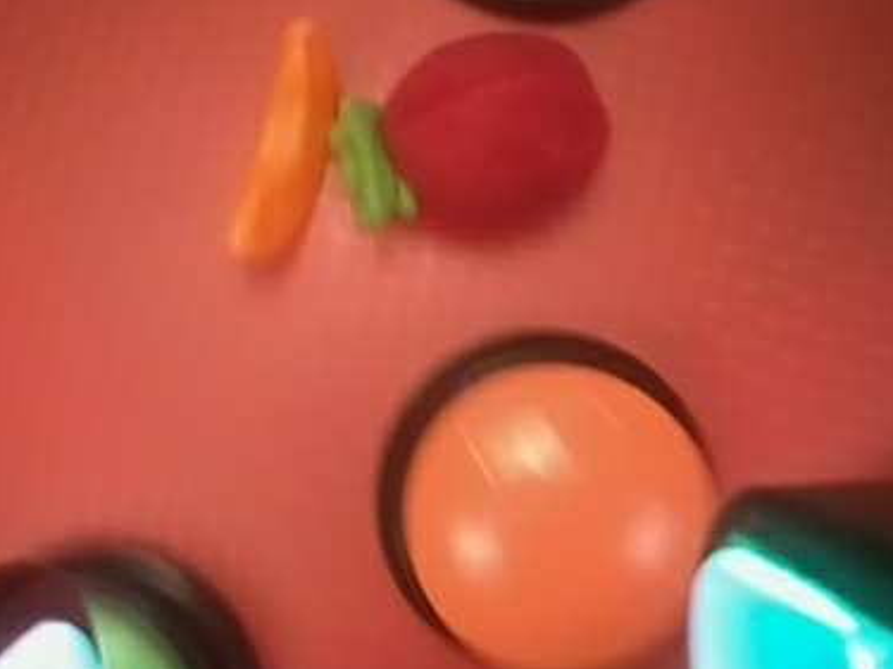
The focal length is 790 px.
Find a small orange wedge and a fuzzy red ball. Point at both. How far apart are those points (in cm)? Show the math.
Small orange wedge: at (284, 144), depth ≈ 21.5 cm
Fuzzy red ball: at (501, 127), depth ≈ 19.7 cm
Difference in the image plane ≈ 5.7 cm
Depth difference = 21.5 - 19.7 = 1.8 cm
Total distance = √(difference in the image plane² + depth difference²) = √(5.7² + 1.8²) = 6.0 cm
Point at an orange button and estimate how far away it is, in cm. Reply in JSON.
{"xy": [553, 515], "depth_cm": 18.4}
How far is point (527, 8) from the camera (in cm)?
22.6
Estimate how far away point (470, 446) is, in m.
0.188
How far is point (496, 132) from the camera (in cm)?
19.8
